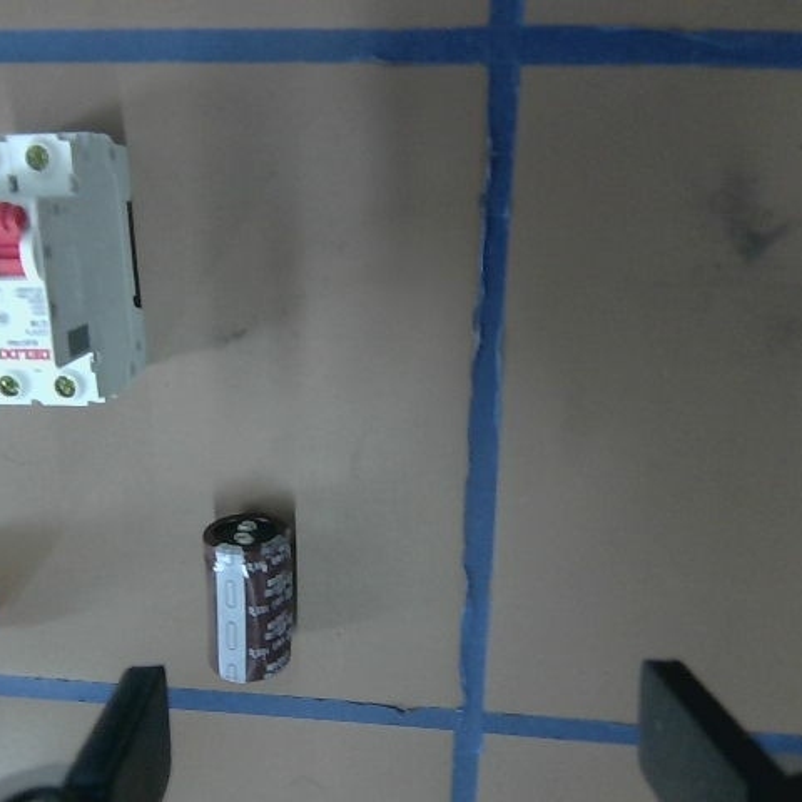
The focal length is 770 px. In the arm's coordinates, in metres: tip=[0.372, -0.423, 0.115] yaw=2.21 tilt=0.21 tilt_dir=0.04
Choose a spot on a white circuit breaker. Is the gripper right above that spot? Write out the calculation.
White circuit breaker: at (22, 263)
Spot straight below the gripper: (411, 477)
Gap right in the image ≈ -0.097 m
Gap up in the image ≈ 0.081 m
Image right, in the arm's axes = (cos(yaw), sin(yaw)) = (cos(2.21), sin(2.21)) = (-0.597, 0.803)
Image up, in the arm's axes = (-sin(yaw), cos(yaw)) = (-0.803, -0.597)
Move = gap right * image right + gap up * image up = -0.097 * (-0.597, 0.803) + 0.081 * (-0.803, -0.597) = (-0.007, -0.126) m
Goal = tip + move = (0.372, -0.423) + (-0.007, -0.126) = (0.365, -0.549) m
Distance to move = sqrt((-0.007)^2 + (-0.126)^2) = 0.126 m
Lined up (within 0.02 m)? 0.126 >= 0.02, so no
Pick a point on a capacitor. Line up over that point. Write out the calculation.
Capacitor: at (249, 547)
Spot straight below the gripper: (411, 477)
Gap right in the image ≈ -0.053 m
Gap up in the image ≈ -0.017 m
Image right, in the arm's axes = (cos(yaw), sin(yaw)) = (cos(2.21), sin(2.21)) = (-0.597, 0.803)
Image up, in the arm's axes = (-sin(yaw), cos(yaw)) = (-0.803, -0.597)
Move = gap right * image right + gap up * image up = -0.053 * (-0.597, 0.803) + (-0.017) * (-0.803, -0.597) = (0.045, -0.032) m
Goal = tip + move = (0.372, -0.423) + (0.045, -0.032) = (0.417, -0.455) m
Distance to move = sqrt(0.045^2 + (-0.032)^2) = 0.055 m
Lined up before the move (within 0.02 m)? 0.055 >= 0.02, so no
